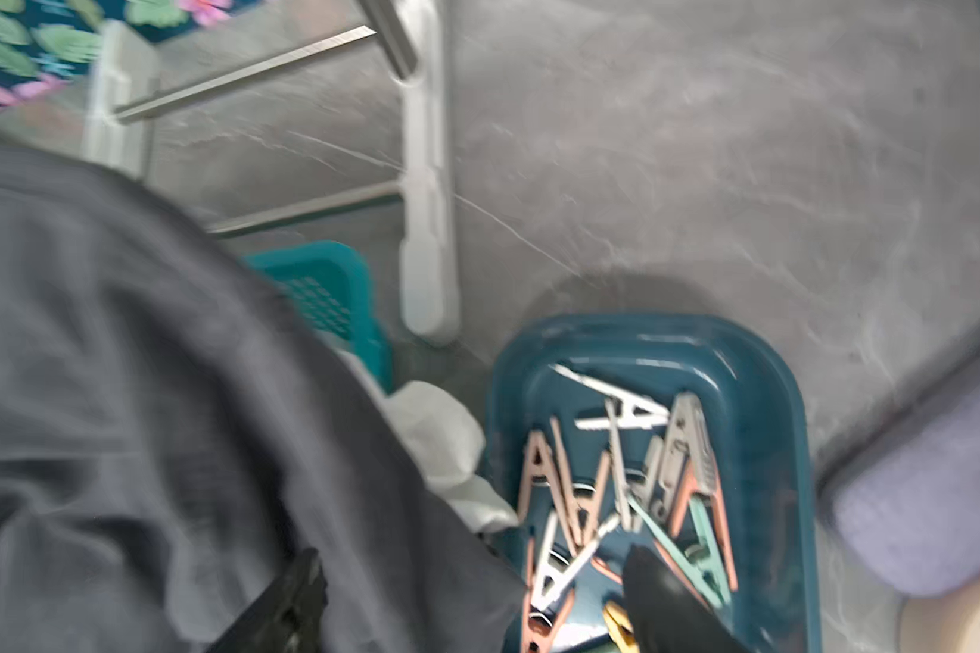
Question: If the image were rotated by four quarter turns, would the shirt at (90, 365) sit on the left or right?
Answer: Left

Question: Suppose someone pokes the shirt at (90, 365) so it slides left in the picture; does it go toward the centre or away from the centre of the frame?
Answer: Away from the centre

